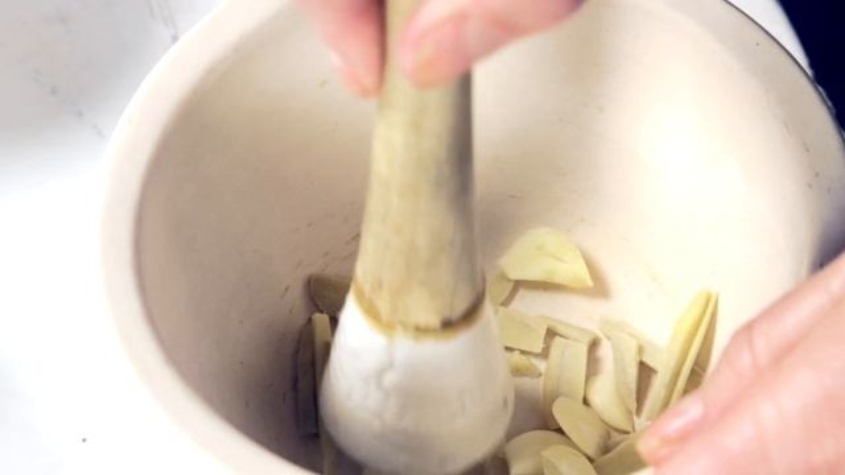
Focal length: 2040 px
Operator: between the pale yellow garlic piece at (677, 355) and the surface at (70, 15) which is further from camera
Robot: surface at (70, 15)
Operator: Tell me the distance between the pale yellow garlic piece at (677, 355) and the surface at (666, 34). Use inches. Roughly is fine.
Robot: 3
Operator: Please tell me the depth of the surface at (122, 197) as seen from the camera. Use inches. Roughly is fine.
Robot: 17
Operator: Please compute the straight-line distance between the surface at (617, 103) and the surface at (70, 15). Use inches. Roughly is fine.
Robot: 6
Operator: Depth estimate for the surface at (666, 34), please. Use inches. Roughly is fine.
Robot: 18
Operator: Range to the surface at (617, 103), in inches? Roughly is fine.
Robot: 19
